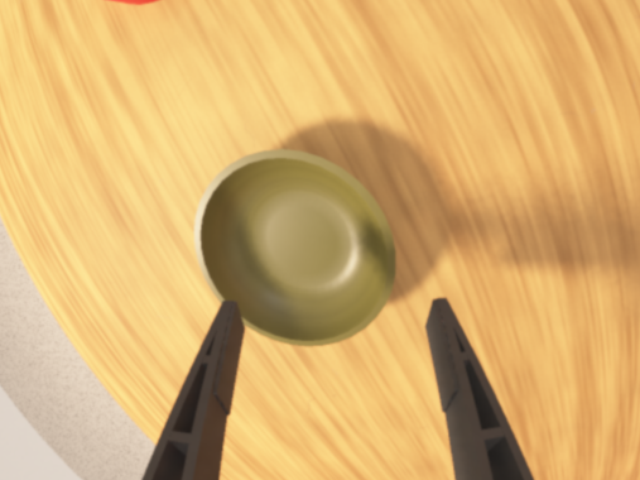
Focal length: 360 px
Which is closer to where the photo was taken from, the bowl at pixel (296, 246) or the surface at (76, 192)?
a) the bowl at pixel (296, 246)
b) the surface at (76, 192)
a
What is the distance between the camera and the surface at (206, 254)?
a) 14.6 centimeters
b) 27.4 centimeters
a
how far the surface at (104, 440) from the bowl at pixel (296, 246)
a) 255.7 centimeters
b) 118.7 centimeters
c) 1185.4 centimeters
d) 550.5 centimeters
a
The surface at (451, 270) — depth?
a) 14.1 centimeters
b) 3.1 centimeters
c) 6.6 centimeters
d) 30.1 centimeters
a
